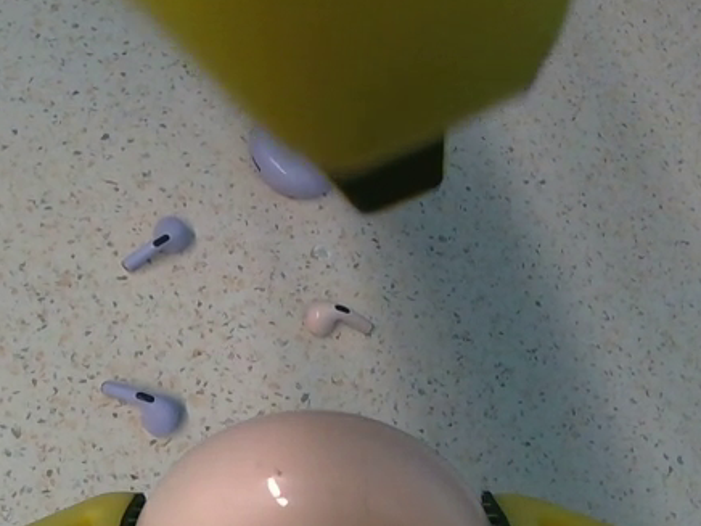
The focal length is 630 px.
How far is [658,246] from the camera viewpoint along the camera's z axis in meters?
0.396

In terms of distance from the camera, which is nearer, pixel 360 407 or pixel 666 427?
pixel 360 407

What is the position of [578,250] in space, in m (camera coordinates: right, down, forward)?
(0.130, -0.007, 0.372)

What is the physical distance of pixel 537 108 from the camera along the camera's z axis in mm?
408

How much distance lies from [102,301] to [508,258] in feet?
0.700

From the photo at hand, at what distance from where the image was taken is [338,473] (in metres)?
0.071

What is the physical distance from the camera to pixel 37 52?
0.994ft

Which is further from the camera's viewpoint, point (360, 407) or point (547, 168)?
point (547, 168)

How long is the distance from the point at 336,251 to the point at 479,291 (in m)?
0.080

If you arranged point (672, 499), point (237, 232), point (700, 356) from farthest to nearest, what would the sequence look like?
point (700, 356) > point (672, 499) > point (237, 232)

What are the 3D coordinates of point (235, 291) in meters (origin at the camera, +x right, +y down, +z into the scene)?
(-0.053, 0.014, 0.289)

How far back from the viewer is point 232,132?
1.060ft

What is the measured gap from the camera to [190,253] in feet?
0.946

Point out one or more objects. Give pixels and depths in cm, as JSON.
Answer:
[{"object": "lilac earbud", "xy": [148, 409], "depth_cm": 24.7}, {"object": "pale pink charging case", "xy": [314, 525], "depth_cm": 6.8}, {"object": "pink earbud", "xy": [338, 319], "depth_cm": 29.3}, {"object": "lilac disc", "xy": [282, 166], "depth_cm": 30.5}]

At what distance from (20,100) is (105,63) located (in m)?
0.047

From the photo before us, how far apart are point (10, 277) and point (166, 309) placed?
66mm

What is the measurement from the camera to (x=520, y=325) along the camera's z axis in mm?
336

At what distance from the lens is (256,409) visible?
0.886ft
